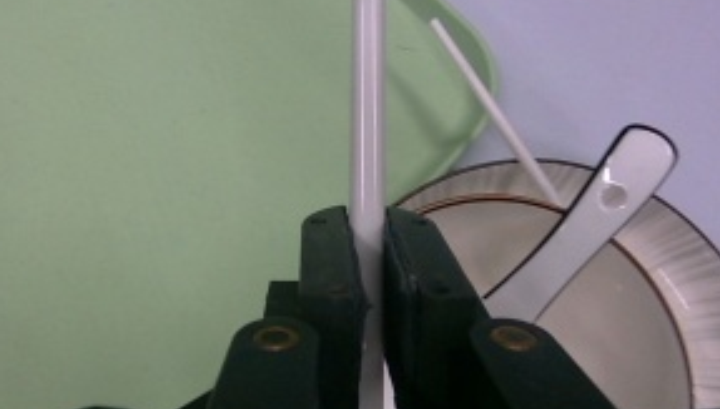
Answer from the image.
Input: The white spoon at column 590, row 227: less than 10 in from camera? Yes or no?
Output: Yes.
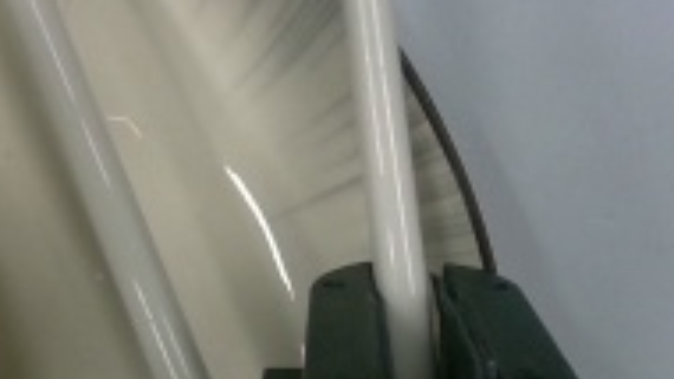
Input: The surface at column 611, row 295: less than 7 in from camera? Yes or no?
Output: Yes.
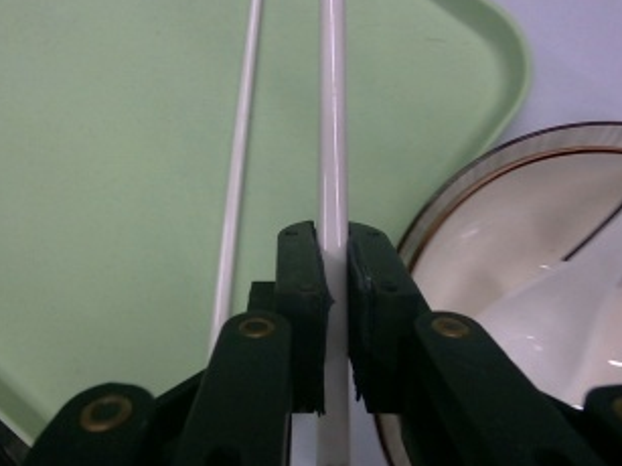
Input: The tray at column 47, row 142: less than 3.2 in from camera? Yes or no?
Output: No.
